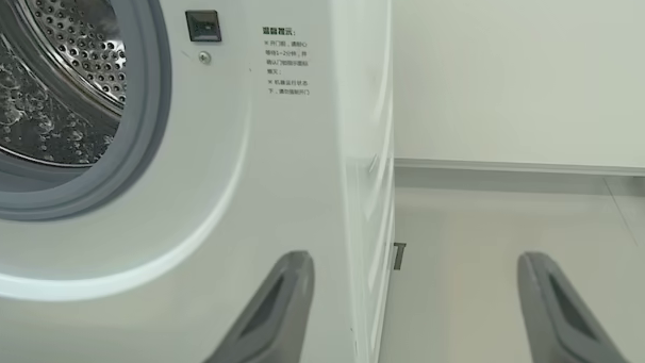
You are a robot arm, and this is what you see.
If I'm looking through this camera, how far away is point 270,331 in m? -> 0.088
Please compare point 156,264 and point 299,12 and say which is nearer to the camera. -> point 299,12
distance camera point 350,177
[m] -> 0.423
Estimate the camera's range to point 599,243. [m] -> 0.900
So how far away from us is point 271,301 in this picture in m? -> 0.098
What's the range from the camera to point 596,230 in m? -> 0.941
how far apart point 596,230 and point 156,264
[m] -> 0.814
